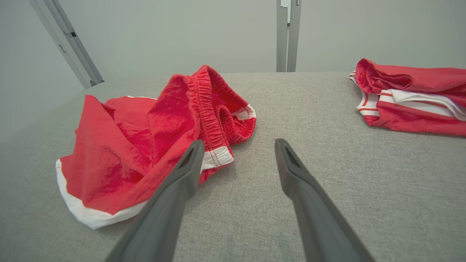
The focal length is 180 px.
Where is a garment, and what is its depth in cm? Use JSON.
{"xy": [138, 131], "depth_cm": 25.4}
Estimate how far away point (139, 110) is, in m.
0.321
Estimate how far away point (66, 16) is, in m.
0.796
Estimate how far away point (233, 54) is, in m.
0.728
